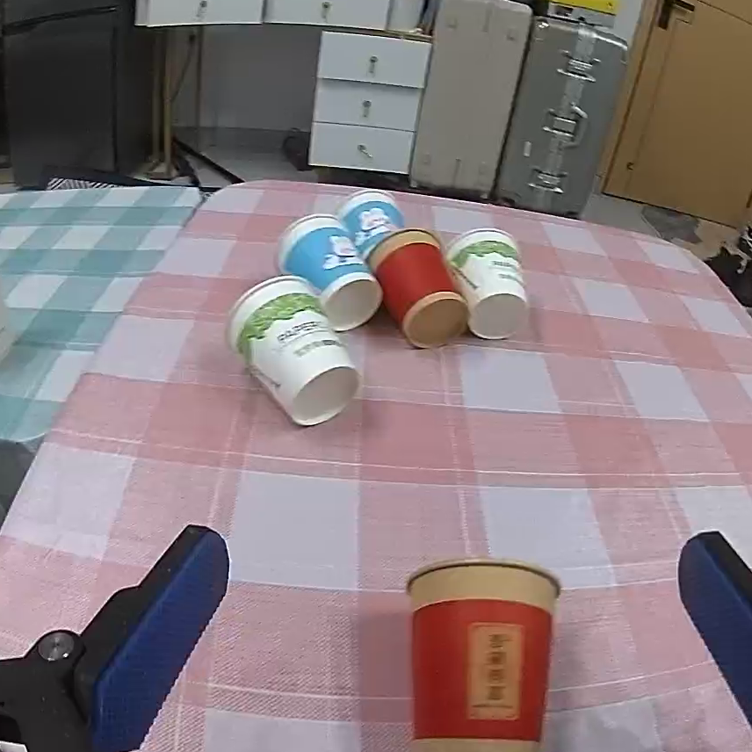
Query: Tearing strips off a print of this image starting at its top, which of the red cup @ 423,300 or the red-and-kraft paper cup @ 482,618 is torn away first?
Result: the red cup
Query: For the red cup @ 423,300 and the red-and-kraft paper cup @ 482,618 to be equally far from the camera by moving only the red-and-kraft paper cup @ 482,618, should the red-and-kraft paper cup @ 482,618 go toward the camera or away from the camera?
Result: away from the camera
